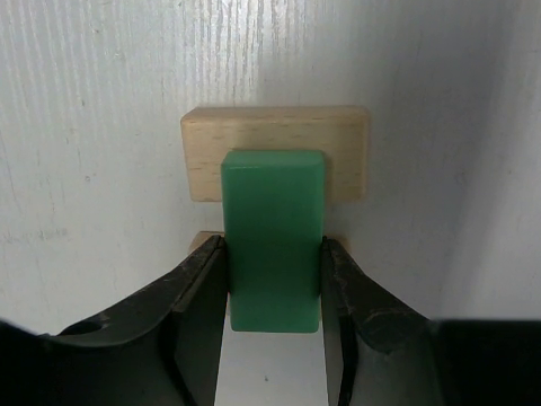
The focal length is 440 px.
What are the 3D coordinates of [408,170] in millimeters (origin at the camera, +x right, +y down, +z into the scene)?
(49, -11, 154)

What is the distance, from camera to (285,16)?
0.139 m

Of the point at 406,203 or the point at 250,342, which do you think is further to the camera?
the point at 250,342

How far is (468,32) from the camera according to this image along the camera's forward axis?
133 mm

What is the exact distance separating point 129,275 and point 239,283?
6.5cm

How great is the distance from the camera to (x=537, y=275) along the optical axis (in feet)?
0.539

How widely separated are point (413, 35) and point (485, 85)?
0.029 m

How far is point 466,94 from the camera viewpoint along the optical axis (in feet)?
0.463

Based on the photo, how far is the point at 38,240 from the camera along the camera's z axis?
185mm

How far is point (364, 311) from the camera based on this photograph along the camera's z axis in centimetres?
8.4

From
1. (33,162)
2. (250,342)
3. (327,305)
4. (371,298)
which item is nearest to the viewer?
(371,298)

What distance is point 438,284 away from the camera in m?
0.171

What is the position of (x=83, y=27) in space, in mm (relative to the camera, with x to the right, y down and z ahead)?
(-62, -58, 148)

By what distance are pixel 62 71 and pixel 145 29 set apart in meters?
0.034

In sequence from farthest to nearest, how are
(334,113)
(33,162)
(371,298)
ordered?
(33,162) > (334,113) > (371,298)

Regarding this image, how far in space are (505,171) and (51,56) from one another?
0.531ft

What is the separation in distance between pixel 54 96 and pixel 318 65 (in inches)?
3.69

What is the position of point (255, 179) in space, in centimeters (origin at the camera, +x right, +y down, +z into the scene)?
(-0.4, -0.7, 13.2)

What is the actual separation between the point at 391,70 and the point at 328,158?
35mm

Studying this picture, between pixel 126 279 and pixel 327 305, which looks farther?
pixel 126 279

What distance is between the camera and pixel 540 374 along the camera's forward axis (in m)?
0.031

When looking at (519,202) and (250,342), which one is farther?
(250,342)

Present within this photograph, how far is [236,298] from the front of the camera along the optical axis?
0.147 metres
